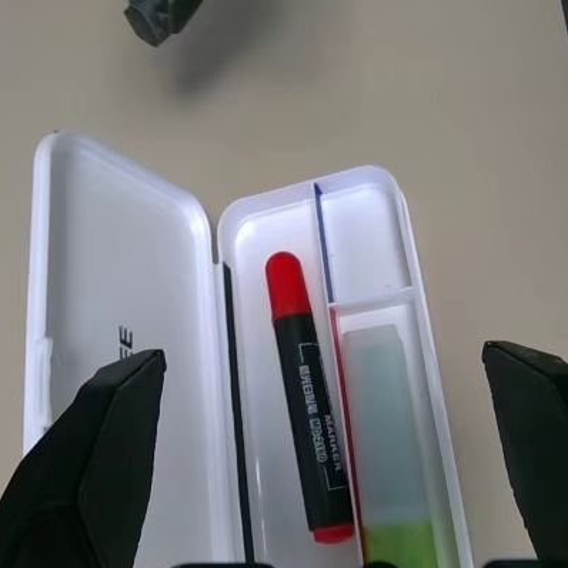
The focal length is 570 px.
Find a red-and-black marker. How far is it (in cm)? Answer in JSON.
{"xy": [321, 467], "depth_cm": 21.8}
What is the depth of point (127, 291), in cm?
21.9
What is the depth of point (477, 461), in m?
0.217
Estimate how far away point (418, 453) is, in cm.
21.8
